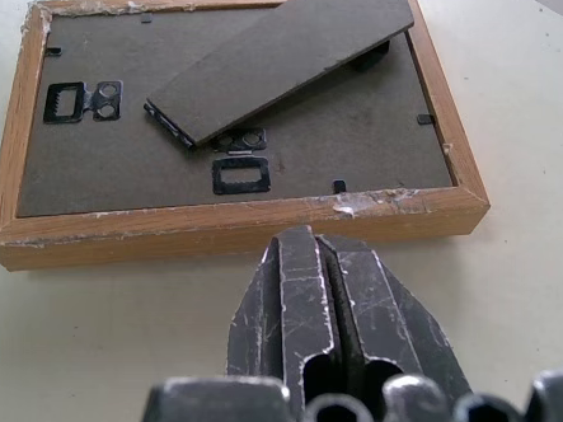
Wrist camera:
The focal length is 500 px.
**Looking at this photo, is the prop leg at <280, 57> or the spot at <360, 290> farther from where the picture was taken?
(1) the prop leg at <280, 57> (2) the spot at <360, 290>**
(1) the prop leg at <280, 57>

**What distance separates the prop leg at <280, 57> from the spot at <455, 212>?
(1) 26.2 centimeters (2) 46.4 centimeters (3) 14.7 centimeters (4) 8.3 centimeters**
(4) 8.3 centimeters

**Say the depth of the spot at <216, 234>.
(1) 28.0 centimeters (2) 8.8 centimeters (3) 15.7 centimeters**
(3) 15.7 centimeters

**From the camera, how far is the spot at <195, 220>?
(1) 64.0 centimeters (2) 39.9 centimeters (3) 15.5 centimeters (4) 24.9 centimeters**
(3) 15.5 centimeters

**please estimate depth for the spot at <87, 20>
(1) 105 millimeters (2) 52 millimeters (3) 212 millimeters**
(3) 212 millimeters

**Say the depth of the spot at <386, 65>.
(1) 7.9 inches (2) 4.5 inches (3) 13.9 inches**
(1) 7.9 inches

